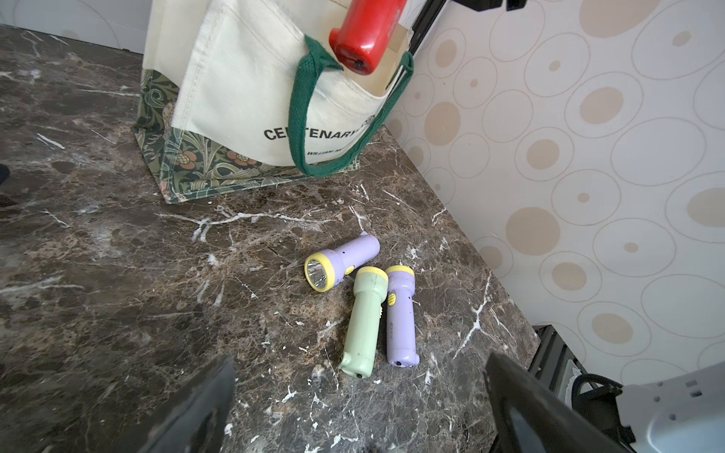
Input: How far does the TCP still need to travel forward to reach the level of the tote bag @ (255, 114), in inches?
Output: 7.9 in
Input: What's the camera's distance to the lilac flashlight @ (328, 265), in inches?
Output: 11.9 in
Input: Which way in the onboard image, up or down, gets the tool pointing at the tote bag?
Output: up
Input: how much distance between gripper fingers and the pale green flashlight @ (371, 280)
Measure in inches.
Output: 9.2 in
Input: Does the tote bag sit on the left-hand side of the gripper in this picture? Yes or no?
Output: yes
